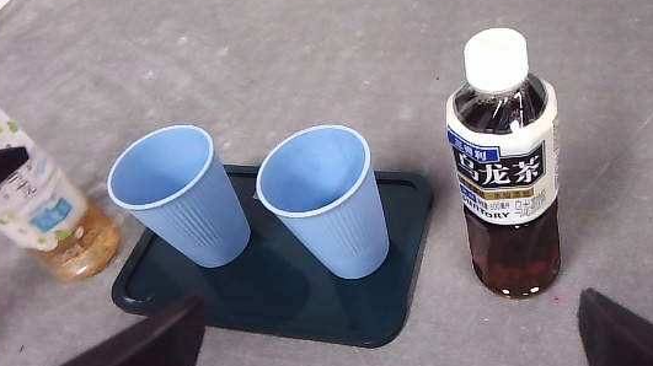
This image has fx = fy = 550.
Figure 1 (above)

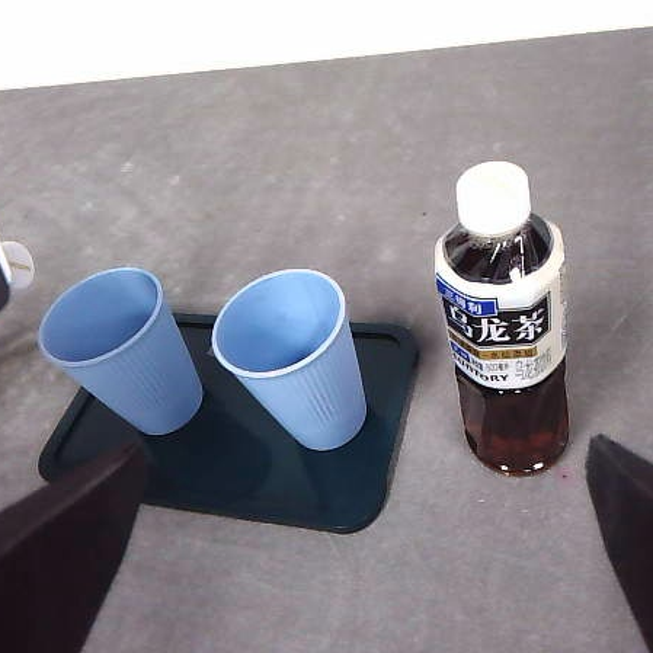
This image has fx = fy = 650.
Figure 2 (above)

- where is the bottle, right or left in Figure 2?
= right
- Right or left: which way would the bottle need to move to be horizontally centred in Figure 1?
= left
